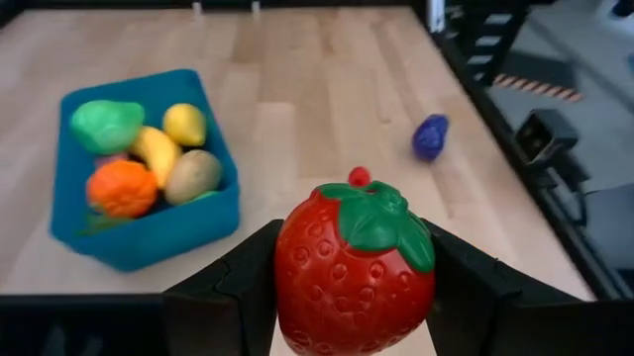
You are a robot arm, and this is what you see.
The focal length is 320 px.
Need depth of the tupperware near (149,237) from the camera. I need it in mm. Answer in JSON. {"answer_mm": 229}
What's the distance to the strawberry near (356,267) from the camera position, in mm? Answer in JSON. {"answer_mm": 71}
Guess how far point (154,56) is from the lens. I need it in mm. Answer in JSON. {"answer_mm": 481}
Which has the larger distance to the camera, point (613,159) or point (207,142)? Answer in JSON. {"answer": "point (613,159)"}
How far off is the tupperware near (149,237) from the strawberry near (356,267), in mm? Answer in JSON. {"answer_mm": 206}
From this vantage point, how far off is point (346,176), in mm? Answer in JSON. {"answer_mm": 326}
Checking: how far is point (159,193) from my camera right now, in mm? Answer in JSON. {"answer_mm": 296}
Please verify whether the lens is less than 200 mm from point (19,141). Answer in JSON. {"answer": false}
